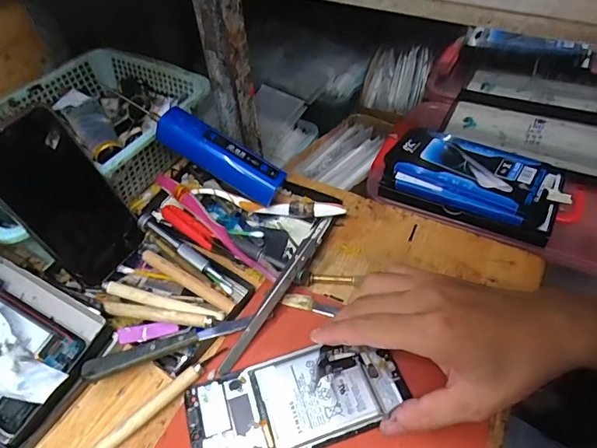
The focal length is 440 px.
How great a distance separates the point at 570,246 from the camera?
0.437 m

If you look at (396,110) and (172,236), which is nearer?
(172,236)

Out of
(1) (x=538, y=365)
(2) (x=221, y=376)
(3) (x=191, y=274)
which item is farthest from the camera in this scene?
(3) (x=191, y=274)

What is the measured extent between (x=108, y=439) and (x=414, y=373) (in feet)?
0.727

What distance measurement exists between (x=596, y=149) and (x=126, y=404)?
0.542m

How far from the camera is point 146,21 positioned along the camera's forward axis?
75.5cm

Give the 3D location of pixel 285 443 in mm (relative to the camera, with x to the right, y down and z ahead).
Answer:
(-9, 148, 299)

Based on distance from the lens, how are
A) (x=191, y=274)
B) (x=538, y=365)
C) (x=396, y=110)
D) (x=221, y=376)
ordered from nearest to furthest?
(x=538, y=365) → (x=221, y=376) → (x=191, y=274) → (x=396, y=110)

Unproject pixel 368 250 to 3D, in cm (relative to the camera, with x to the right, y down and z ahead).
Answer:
(6.6, 2.5, 41.7)

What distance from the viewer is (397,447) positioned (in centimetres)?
29.9

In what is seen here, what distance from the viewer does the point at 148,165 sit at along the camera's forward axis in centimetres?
45.9

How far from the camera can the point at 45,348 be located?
330 millimetres

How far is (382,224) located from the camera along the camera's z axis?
0.435 metres

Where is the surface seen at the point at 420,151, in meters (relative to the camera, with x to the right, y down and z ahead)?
(0.135, -0.080, 0.489)

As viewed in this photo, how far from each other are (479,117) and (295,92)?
0.961 feet

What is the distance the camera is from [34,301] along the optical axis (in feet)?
1.207

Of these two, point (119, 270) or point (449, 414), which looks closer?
point (449, 414)

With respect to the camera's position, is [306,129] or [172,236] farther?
[306,129]

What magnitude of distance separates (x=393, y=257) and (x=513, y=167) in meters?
0.167

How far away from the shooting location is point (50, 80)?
505 millimetres

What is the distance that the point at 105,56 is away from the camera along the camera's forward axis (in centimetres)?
53.2

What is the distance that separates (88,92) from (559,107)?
56.6 centimetres

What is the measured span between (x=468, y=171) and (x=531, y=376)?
24.0cm
